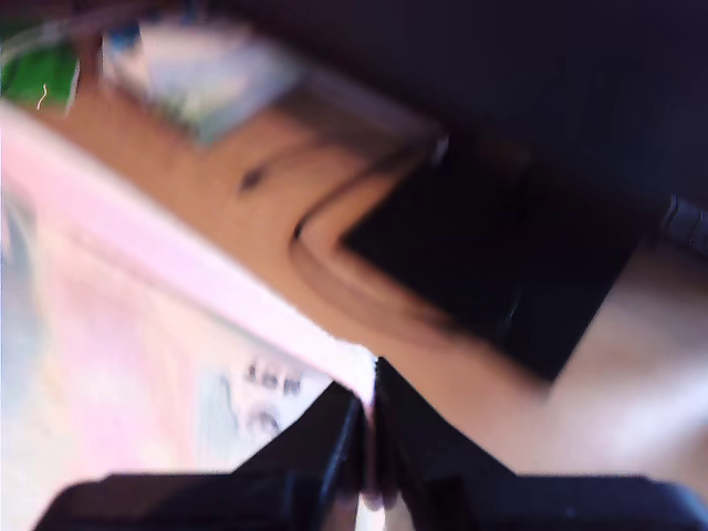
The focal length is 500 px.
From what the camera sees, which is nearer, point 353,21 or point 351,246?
point 353,21

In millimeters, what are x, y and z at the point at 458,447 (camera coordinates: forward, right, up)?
(86, 17, -31)

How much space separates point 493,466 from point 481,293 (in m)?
0.295

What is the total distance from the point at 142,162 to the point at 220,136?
0.074m

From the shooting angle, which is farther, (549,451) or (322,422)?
(549,451)

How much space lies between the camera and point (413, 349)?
0.342 metres

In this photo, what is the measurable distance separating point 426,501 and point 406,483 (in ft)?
0.047

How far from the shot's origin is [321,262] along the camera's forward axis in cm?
38.3

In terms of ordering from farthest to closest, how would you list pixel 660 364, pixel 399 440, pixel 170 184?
pixel 170 184 > pixel 660 364 > pixel 399 440

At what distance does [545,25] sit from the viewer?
9.06 inches

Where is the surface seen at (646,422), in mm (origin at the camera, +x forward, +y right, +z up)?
(321, 182, -98)

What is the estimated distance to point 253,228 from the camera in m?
0.401

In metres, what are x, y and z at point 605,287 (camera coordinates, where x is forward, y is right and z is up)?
(0.379, 0.184, -0.014)

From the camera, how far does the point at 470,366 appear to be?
336 mm

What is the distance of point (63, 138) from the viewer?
0.453 metres

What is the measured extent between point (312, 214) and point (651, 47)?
0.266 meters

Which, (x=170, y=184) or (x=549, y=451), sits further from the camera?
(x=170, y=184)

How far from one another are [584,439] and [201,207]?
327 millimetres

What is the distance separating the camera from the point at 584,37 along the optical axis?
0.730ft

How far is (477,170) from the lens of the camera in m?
0.448

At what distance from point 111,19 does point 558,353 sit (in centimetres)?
49.8

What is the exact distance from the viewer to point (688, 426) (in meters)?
0.321

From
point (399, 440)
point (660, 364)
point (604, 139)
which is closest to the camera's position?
point (399, 440)
